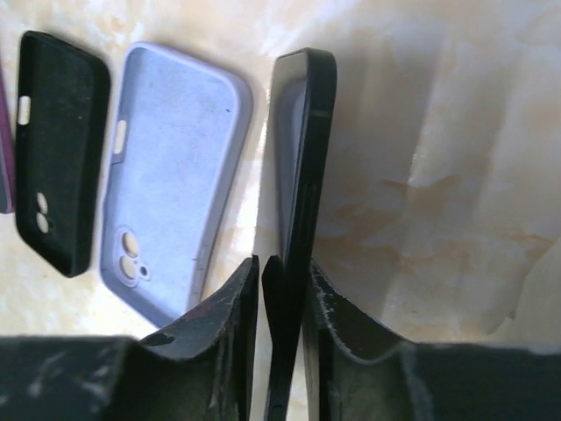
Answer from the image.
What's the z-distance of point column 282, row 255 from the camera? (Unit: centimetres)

Point column 282, row 255 is at a depth of 11.2 centimetres.

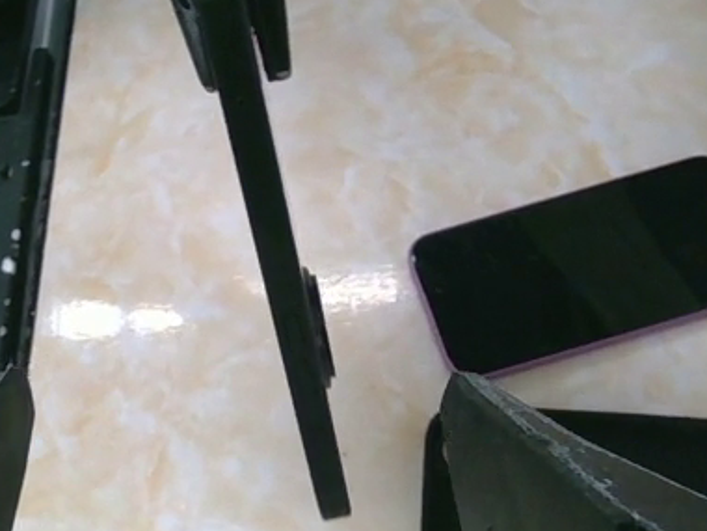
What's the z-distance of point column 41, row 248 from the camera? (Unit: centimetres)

Point column 41, row 248 is at a depth of 39.9 centimetres.

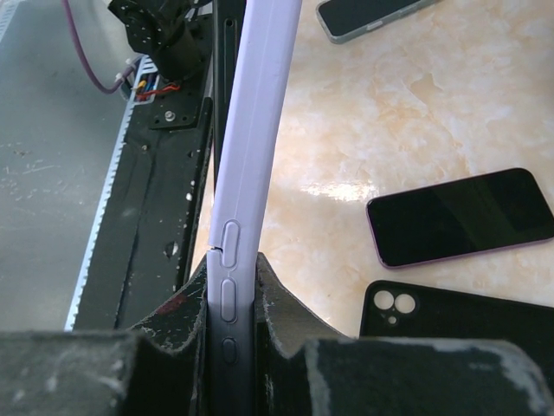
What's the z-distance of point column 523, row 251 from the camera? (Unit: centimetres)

Point column 523, row 251 is at a depth of 33.2 centimetres.

